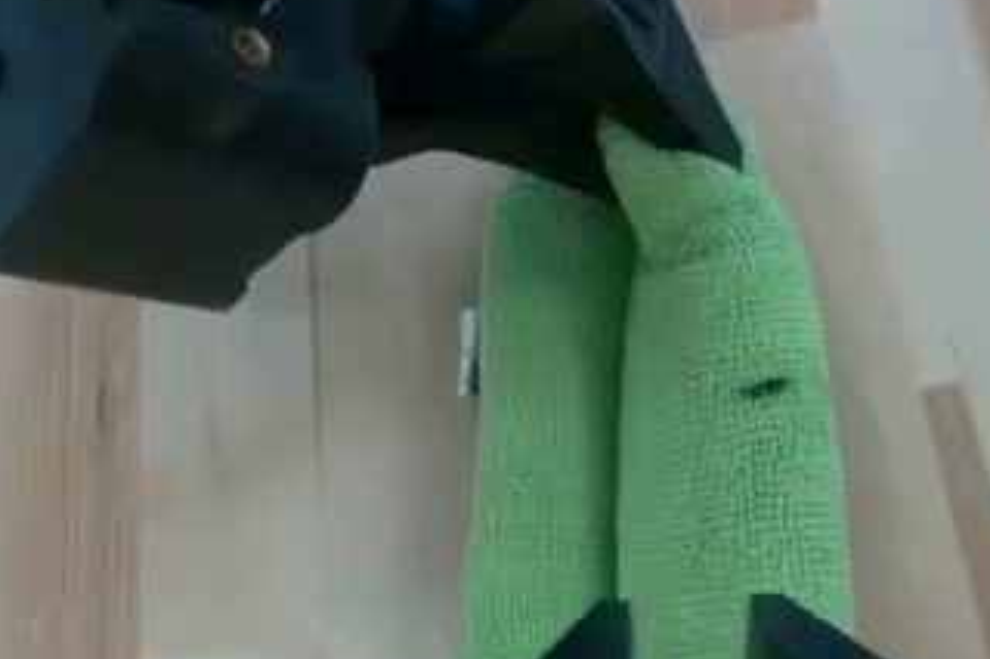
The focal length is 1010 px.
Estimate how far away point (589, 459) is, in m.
0.201
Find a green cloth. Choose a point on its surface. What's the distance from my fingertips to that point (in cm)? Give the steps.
Where the fingertips would meet: at (683, 643), depth ≈ 11.0 cm
Green cloth: at (660, 462), depth ≈ 19.1 cm
Forward = object depth - fingertip depth = 19.1 - 11.0 = 8.1 cm
Right of the fingertips ≈ 0.3 cm
Down from the fingertips ≈ -2.0 cm
Distance = √(forward² + right² + down²) = √(8.1² + 0.3² + (-2.0)²) = 8.3 cm
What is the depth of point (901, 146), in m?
0.247
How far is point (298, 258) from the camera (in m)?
0.260
